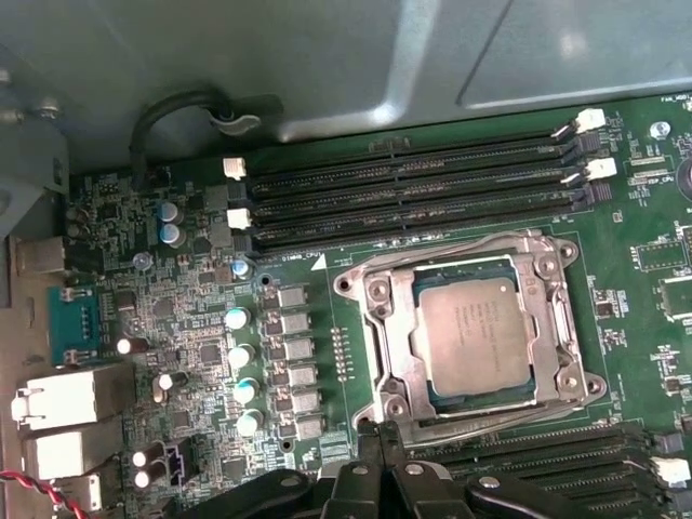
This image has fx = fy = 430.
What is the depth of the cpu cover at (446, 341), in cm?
17.3
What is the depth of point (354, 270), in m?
0.177
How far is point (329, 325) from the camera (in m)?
0.175
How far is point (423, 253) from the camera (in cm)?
17.7
